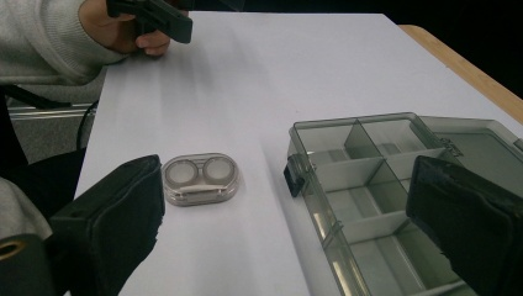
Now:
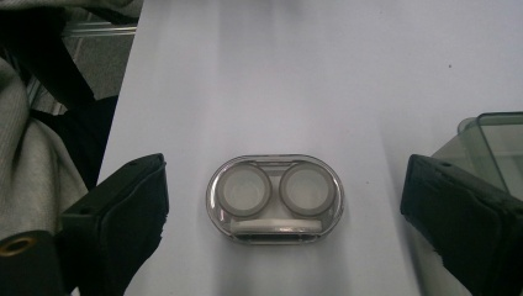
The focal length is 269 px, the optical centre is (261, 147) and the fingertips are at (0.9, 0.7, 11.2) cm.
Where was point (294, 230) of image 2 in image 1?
[212, 189]
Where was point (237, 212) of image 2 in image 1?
[178, 184]
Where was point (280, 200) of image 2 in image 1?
[203, 176]
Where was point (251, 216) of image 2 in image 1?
[186, 185]
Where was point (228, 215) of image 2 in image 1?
[173, 185]
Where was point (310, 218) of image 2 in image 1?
[221, 184]
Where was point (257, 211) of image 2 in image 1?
[190, 182]
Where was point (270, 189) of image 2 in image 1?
[197, 171]
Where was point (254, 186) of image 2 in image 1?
[188, 171]
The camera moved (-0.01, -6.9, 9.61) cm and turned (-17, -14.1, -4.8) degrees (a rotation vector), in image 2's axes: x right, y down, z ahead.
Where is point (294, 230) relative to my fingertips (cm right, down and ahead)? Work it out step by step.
Same point in image 1: (212, 189)
Lens distortion: small
Corrected for the turn = (212, 189) rotated by (17, 14.1, 4.8) degrees = (279, 107)
Shift in y = 107 − 230 = -123 px
Pixels from centre = 107 − 147 = -40 px
Depth = (focal length × move down − pixels from centre × move ahead) ÷ shift = (269 × (-6.9) − (-40) × 9.61) ÷ (-123) = (-1856.1 − (-384.4)) ÷ (-123) = -1471.7 ÷ (-123) = 12.0 cm
Right of the camera = (x − centre x) × depth ÷ focal length = (294 − 261) × 12.0 ÷ 269 = 1.5 cm
Down from the camera = (y − centre y) × depth ÷ focal length = (230 − 147) × 12.0 ÷ 269 = 3.7 cm
Offset = (right, down, depth) − fingertips = (1.5, 3.7, 12.0) − (0.9, 0.7, 11.2) = (0.6, 3.0, 0.8) cm
If I closed now, would that point be between the fingertips? no
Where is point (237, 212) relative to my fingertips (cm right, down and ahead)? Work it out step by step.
Same point in image 1: (178, 184)
Lens distortion: small
Corrected for the turn = (178, 184) rotated by (17, 14.1, 4.8) degrees = (247, 99)
Shift in y = 99 − 212 = -113 px
Pixels from centre = 99 − 147 = -48 px
Depth = (focal length × move down − pixels from centre × move ahead) ÷ shift = (269 × (-6.9) − (-48) × 9.61) ÷ (-113) = (-1856.1 − (-461.28)) ÷ (-113) = -1394.82 ÷ (-113) = 12.3 cm
Right of the camera = (x − centre x) × depth ÷ focal length = (237 − 261) × 12.3 ÷ 269 = -1.1 cm
Down from the camera = (y − centre y) × depth ÷ focal length = (212 − 147) × 12.3 ÷ 269 = 3.0 cm
Offset = (right, down, depth) − fingertips = (-1.1, 3.0, 12.3) − (0.9, 0.7, 11.2) = (-2.0, 2.3, 1.1) cm
If I closed now, would that point be between the fingertips? no
